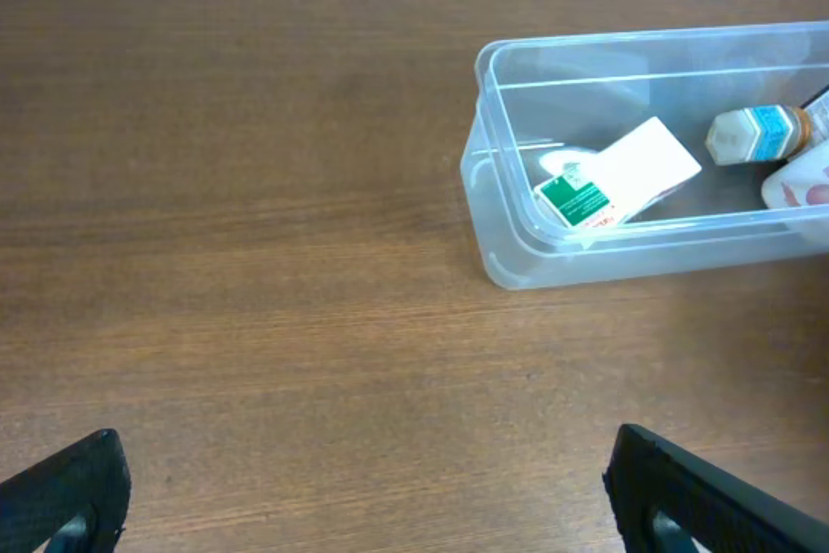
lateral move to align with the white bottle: 12.1 inches right
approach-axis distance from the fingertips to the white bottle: 10.4 inches
